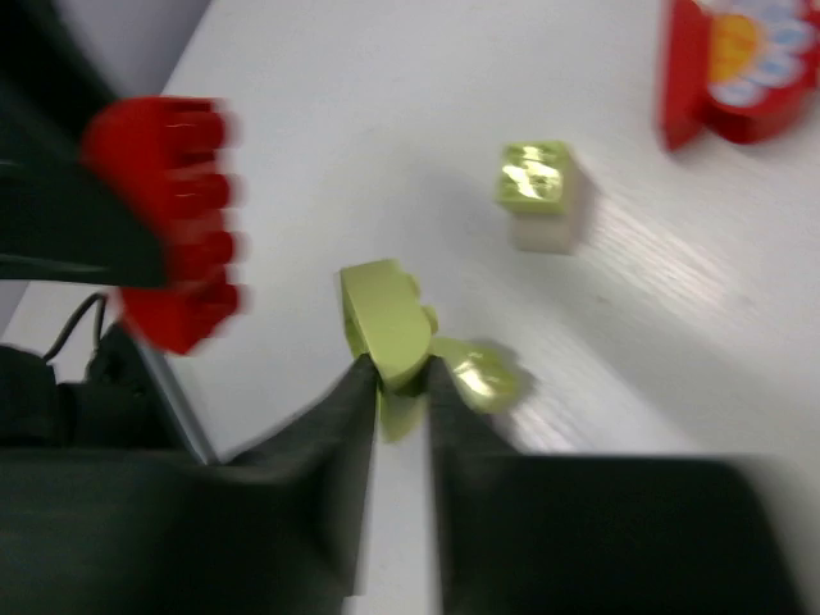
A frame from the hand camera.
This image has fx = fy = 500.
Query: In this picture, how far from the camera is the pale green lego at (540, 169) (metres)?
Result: Approximately 0.242 metres
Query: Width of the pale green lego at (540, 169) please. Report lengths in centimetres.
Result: Approximately 3.8 centimetres
